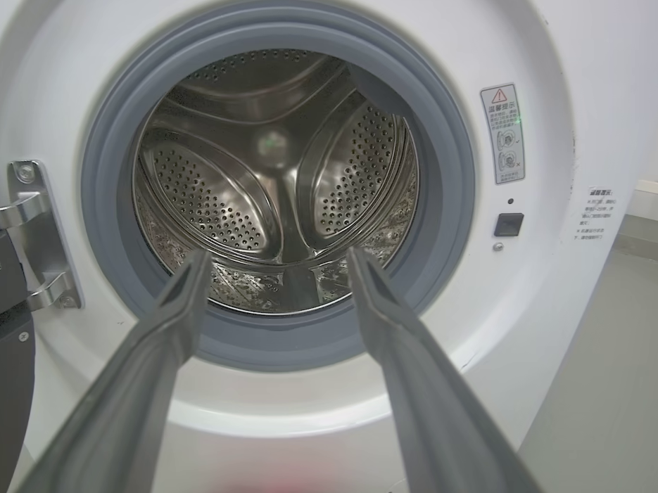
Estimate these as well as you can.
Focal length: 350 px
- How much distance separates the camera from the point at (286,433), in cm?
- 40.0 cm.
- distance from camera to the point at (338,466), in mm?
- 440 mm.
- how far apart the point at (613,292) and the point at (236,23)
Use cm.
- 132.4 cm.
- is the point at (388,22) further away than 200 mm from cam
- Yes.
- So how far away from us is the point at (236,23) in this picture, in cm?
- 22.9 cm.
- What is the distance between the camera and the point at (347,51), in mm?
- 245 mm.
